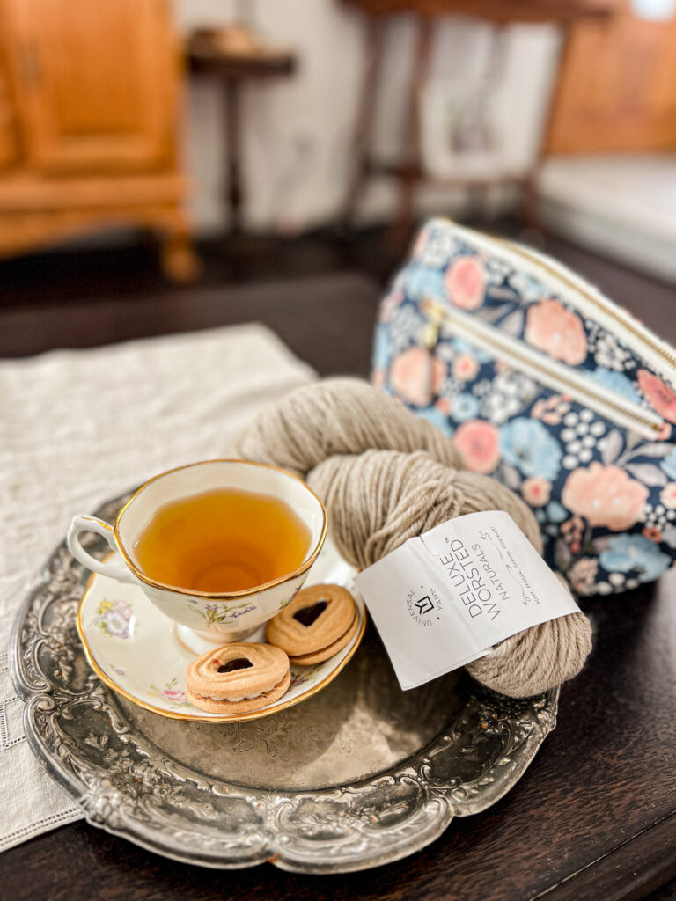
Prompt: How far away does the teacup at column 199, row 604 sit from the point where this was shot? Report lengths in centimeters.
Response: 42.9 cm

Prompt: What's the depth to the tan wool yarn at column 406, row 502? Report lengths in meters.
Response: 0.468 m

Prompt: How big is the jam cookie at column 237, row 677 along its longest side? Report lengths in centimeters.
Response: 4.8 cm

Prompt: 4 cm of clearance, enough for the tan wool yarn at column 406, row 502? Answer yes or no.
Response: No

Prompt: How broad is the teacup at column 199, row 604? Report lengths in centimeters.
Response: 9.0 cm

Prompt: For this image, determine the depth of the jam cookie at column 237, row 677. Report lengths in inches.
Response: 17.0 in

